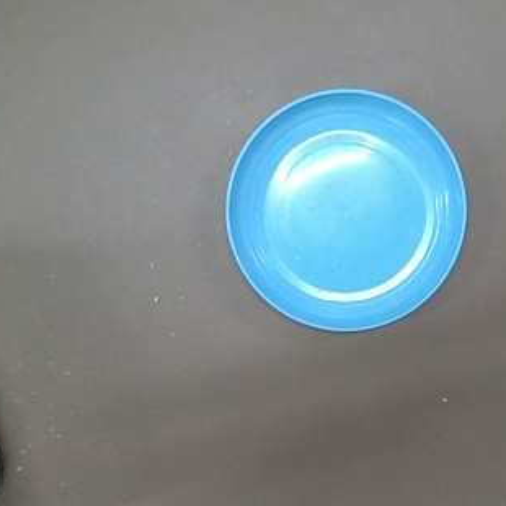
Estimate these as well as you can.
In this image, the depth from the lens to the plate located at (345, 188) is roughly 53.3 cm.
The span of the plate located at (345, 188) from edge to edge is 19.7 cm.
